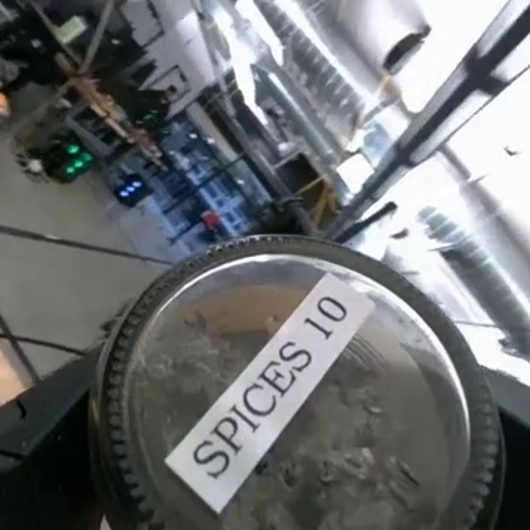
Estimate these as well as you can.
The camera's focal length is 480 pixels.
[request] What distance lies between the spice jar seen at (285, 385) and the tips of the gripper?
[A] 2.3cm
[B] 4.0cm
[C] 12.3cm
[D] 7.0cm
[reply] B
